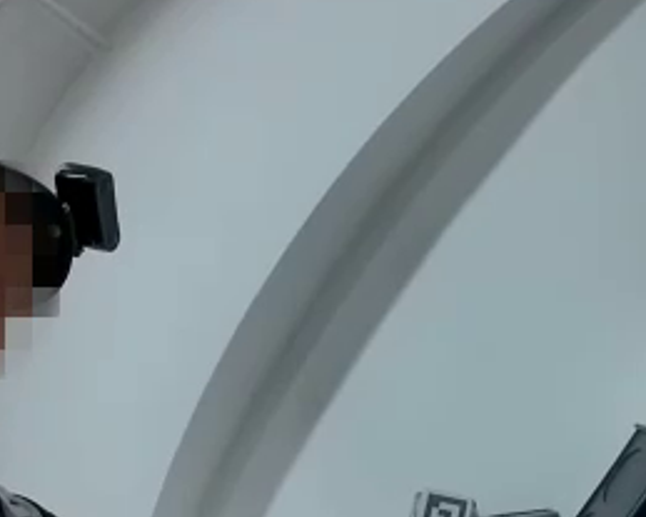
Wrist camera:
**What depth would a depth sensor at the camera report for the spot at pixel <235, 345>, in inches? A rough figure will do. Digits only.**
28

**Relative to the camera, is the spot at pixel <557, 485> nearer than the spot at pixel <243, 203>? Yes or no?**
Yes

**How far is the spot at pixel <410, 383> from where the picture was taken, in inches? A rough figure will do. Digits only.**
26

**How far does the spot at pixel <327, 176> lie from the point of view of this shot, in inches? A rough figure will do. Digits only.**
29

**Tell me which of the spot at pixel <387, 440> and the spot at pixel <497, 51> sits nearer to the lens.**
spot at pixel <387, 440>

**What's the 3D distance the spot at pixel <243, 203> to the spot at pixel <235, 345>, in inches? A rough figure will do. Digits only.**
11

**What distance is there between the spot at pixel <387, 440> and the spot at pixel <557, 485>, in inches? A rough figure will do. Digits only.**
13

